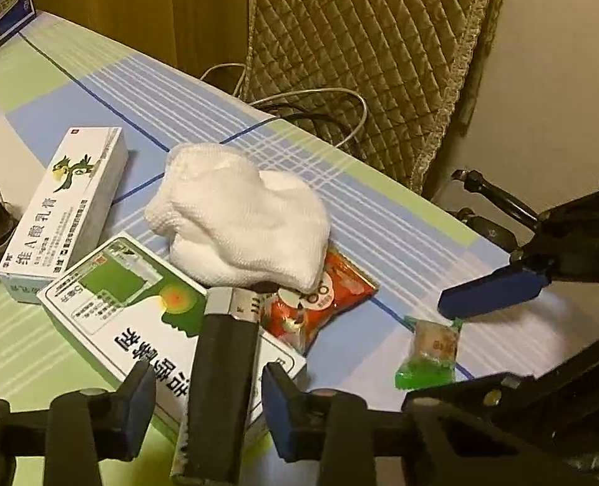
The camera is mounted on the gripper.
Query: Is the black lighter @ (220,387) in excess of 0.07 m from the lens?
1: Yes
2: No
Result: 1
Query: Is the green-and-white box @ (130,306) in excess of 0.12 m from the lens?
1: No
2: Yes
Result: 2
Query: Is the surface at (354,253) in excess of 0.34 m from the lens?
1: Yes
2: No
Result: 2
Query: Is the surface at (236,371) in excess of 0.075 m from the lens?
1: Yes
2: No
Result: 1
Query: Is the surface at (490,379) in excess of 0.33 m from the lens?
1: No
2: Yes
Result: 1
